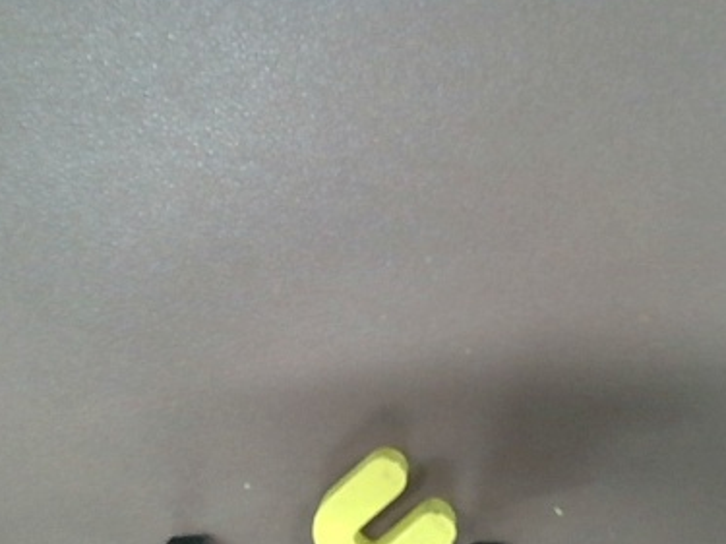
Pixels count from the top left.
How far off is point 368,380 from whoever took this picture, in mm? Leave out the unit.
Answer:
152
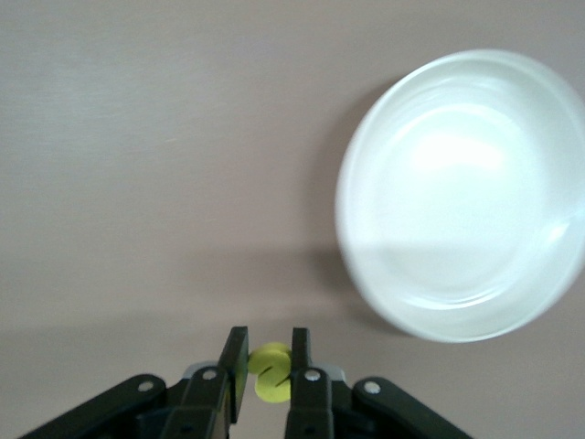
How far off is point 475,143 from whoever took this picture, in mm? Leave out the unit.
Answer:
258
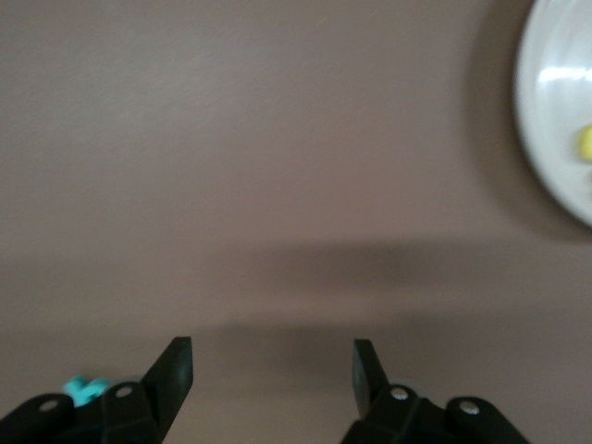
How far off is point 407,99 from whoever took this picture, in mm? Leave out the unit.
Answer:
222
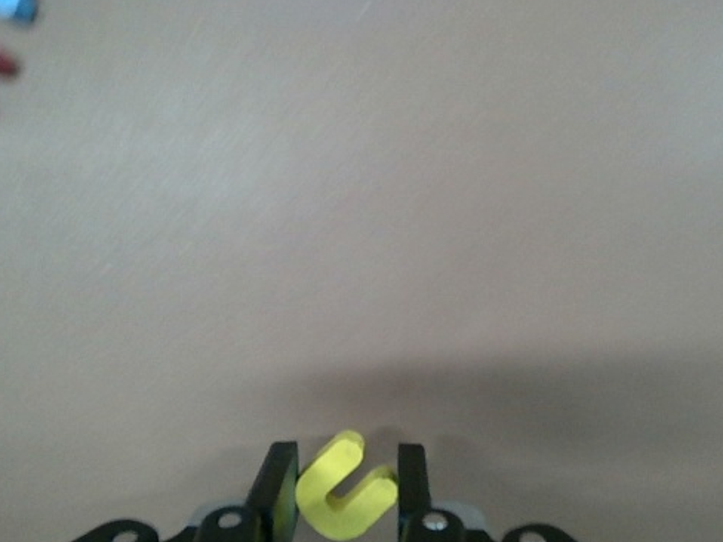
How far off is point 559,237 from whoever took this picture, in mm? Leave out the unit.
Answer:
179
